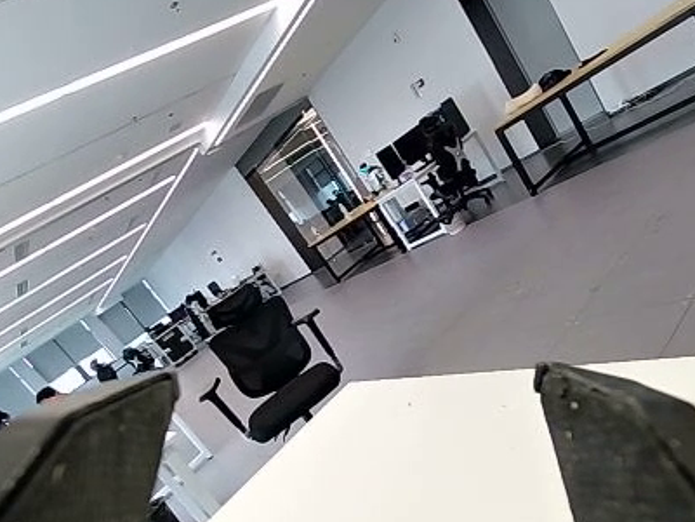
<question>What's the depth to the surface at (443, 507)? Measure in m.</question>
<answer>Around 0.489 m.</answer>
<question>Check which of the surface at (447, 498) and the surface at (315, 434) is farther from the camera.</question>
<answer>The surface at (315, 434).</answer>
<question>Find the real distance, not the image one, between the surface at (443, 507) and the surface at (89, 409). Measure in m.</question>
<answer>Around 0.490 m.</answer>
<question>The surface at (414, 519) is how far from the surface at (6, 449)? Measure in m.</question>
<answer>Around 0.510 m.</answer>
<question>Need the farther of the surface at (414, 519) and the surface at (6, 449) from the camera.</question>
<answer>The surface at (414, 519).</answer>
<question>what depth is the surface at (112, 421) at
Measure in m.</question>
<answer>Around 0.075 m.</answer>
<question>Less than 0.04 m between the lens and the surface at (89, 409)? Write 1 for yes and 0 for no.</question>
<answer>0</answer>
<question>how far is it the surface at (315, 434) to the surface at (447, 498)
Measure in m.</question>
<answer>Around 0.408 m.</answer>
